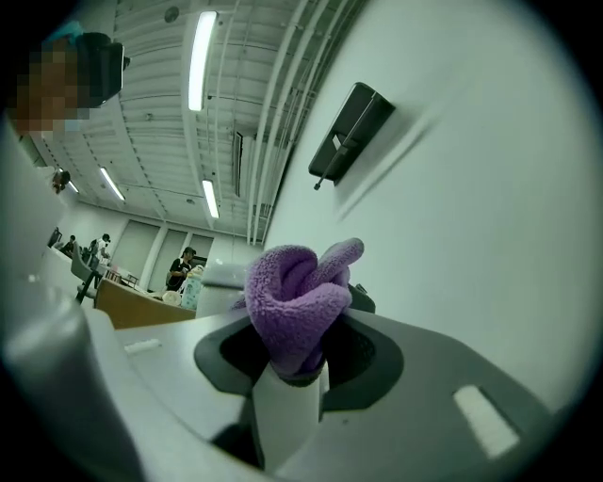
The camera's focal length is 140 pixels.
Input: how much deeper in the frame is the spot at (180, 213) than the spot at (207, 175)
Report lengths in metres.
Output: 0.90m
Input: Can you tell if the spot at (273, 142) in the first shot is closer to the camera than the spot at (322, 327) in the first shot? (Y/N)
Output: N
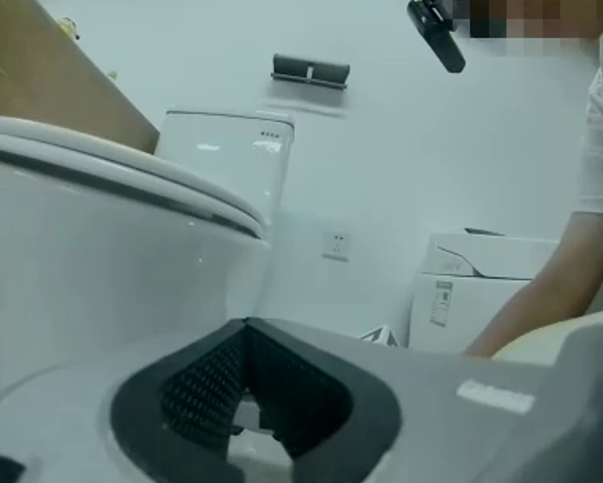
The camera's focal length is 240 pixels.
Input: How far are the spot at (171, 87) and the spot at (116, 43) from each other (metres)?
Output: 0.59m
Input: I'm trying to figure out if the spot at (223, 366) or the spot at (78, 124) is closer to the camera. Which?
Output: The spot at (223, 366)
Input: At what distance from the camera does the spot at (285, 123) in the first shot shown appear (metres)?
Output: 1.54m
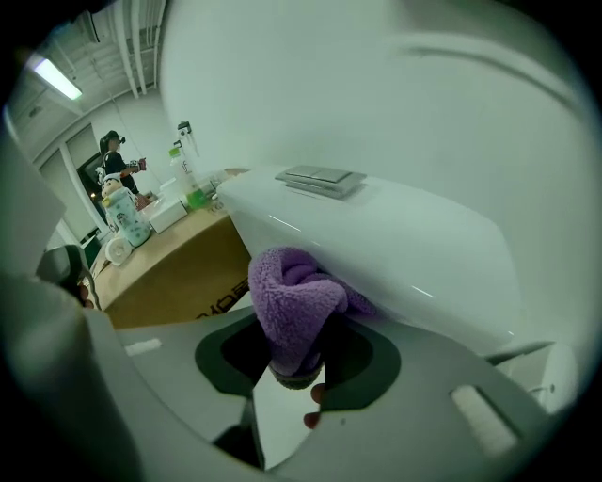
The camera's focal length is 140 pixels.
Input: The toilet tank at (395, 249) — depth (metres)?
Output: 0.07m
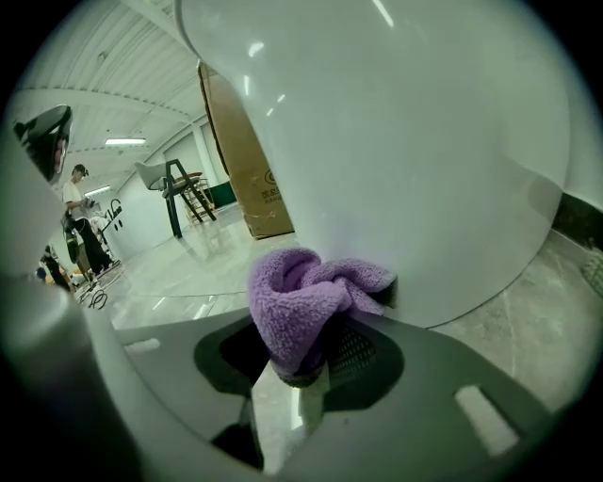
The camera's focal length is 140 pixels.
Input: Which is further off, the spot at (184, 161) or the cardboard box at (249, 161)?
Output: The spot at (184, 161)
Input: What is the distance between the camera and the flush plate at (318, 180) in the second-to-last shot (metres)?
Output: 0.12m
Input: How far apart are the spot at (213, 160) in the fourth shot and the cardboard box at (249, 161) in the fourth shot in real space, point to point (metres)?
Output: 4.48m
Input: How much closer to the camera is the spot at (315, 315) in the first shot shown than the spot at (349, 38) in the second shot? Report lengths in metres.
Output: 0.80m
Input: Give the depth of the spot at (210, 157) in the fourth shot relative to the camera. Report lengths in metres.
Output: 3.50m
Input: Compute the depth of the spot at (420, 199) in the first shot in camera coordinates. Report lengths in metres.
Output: 0.17m
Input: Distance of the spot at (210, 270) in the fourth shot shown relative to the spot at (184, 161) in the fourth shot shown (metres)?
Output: 5.10m
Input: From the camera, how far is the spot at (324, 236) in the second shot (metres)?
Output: 0.80m
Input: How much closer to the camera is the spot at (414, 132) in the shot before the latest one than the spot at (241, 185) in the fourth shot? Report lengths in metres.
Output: 0.23m
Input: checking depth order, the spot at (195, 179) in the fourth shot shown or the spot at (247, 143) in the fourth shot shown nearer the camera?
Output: The spot at (247, 143) in the fourth shot shown
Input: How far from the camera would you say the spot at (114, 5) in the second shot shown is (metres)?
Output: 0.75m
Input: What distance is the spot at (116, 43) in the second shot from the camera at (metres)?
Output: 0.75m
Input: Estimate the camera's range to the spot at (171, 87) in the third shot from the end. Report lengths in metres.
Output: 0.77m
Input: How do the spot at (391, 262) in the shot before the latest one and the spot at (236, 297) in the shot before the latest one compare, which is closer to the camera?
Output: The spot at (391, 262) in the shot before the latest one
